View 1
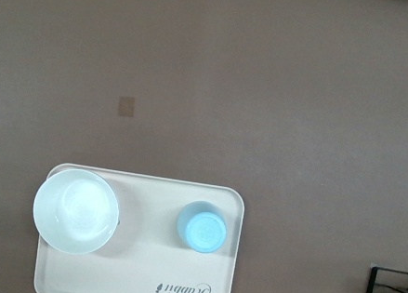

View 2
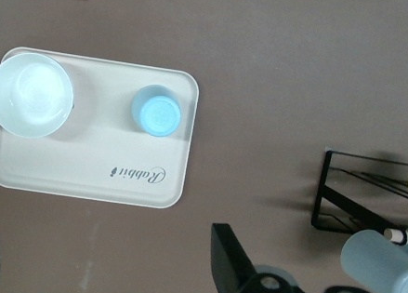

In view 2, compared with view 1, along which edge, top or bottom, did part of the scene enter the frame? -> Bottom.
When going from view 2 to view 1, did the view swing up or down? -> Up.
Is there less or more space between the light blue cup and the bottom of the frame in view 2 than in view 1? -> More.
